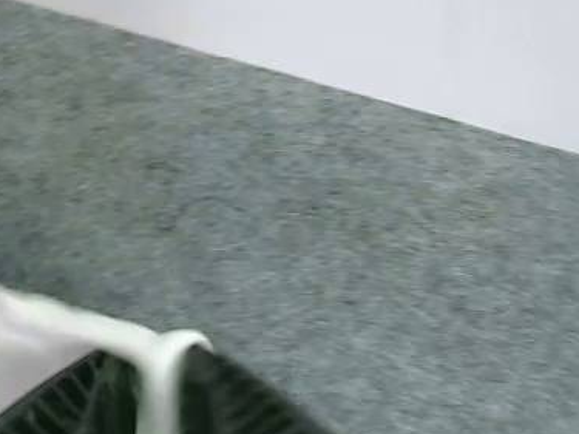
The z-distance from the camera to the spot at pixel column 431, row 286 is 30.5 cm.
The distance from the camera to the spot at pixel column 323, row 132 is 33.7 cm.
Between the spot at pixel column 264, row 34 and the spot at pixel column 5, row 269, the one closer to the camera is the spot at pixel column 5, row 269.
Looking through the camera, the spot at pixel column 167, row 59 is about 34.3 cm away.
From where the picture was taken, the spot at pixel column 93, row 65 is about 33.4 cm away.
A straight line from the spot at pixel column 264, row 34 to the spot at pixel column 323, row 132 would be 5.8 cm long.
